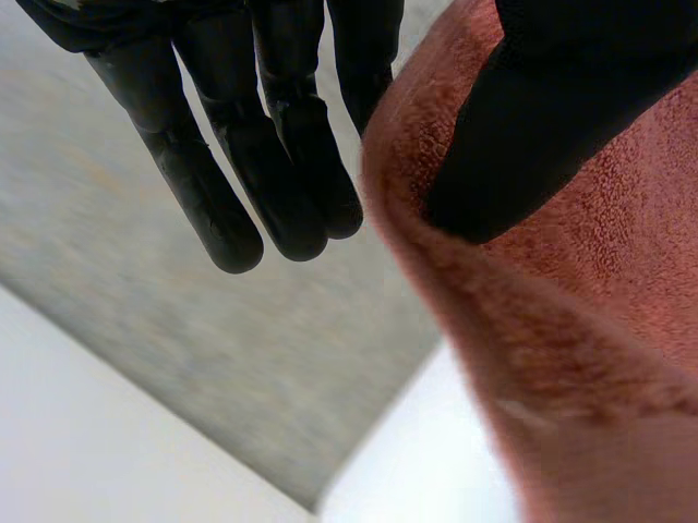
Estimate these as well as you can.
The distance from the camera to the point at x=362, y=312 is 29 inches.
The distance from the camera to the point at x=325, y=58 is 28 inches.
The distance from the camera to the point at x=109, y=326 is 26 inches.
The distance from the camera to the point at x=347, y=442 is 29 inches.
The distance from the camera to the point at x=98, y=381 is 25 inches.
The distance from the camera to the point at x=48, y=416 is 22 inches.
